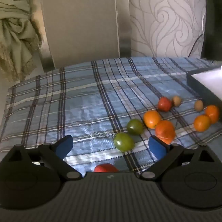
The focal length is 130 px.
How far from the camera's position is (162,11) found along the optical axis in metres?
0.443

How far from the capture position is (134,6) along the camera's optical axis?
41.9cm

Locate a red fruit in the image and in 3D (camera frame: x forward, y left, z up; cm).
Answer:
(164, 104), at (23.9, -10.7, 1.3)

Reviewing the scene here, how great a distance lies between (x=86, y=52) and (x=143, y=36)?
0.944 feet

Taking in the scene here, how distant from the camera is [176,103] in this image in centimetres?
25.6

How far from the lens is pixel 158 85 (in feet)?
1.091

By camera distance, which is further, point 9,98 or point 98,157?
point 9,98

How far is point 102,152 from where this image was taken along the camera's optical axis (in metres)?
0.191

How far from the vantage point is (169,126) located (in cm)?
19.0

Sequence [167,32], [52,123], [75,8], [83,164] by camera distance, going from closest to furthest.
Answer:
[83,164]
[52,123]
[75,8]
[167,32]

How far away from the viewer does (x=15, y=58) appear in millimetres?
311

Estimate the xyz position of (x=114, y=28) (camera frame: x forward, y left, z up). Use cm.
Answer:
(43.8, -1.5, 33.0)

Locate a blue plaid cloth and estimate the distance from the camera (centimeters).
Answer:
(77,106), 27.8 centimeters

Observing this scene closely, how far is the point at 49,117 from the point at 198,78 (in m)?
0.453

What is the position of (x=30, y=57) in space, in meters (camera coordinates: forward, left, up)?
(0.369, 0.293, 0.192)

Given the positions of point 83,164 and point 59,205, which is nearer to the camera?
point 59,205

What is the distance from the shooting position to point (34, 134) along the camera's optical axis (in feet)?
0.712

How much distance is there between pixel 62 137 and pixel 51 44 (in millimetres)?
404

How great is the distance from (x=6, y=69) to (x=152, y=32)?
648 mm

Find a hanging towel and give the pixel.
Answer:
(5, 37)
